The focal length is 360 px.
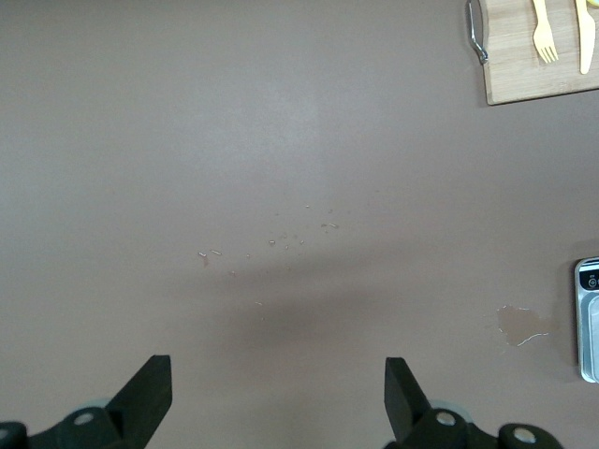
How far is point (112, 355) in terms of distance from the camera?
1.860 ft

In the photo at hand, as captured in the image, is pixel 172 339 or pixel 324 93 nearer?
pixel 324 93

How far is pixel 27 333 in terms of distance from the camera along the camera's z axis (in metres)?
0.559

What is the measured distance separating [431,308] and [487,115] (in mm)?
305

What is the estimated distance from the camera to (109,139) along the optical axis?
0.526m

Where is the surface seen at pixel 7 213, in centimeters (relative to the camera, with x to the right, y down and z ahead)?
(-44.0, -2.2, 53.5)

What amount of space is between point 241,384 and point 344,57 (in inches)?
20.67

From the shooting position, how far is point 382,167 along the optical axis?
54.2cm

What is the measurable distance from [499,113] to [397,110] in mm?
154

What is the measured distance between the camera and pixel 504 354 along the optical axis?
58.4 cm

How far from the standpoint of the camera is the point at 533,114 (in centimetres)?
53.7

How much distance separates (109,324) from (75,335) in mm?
58

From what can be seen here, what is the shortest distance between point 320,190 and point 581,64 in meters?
0.420

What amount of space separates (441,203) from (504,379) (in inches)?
12.29

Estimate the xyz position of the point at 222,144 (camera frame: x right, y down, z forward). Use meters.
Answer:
(-0.117, -0.123, 0.531)

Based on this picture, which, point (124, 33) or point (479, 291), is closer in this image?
point (124, 33)

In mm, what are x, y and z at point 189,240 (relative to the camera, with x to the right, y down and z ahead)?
(-171, 19, 548)

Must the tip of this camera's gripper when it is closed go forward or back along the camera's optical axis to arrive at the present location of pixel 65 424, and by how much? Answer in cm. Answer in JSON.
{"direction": "back", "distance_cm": 6.2}

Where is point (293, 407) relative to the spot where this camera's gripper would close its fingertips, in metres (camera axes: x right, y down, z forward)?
(-0.004, 0.228, 0.421)

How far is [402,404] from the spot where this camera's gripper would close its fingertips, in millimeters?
62

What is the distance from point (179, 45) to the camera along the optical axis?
51.3 centimetres

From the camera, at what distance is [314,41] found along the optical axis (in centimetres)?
51.7

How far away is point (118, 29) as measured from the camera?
0.508 metres

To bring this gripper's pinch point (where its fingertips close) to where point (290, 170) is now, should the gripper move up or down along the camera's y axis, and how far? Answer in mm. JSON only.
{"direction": "up", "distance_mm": 148}

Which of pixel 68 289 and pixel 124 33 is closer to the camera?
pixel 124 33
